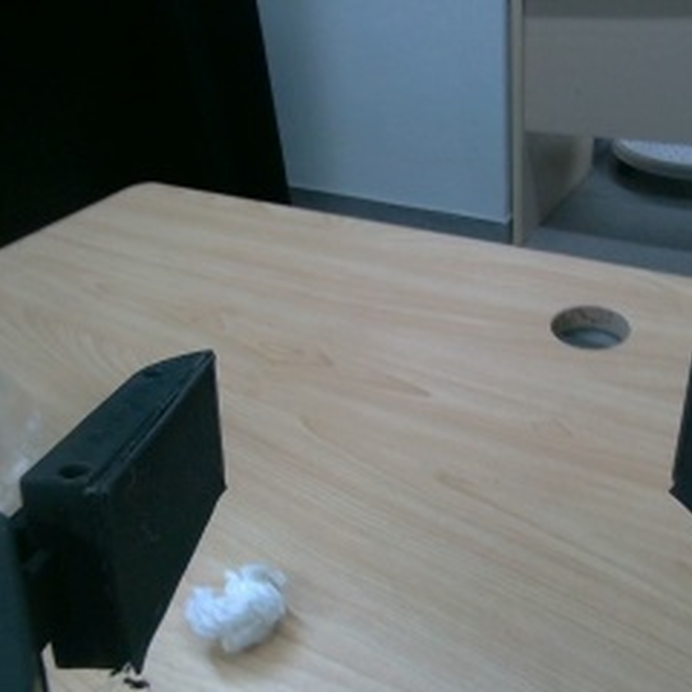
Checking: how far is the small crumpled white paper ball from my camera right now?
approx. 24.4 centimeters
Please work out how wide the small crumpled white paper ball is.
approx. 4.0 centimeters
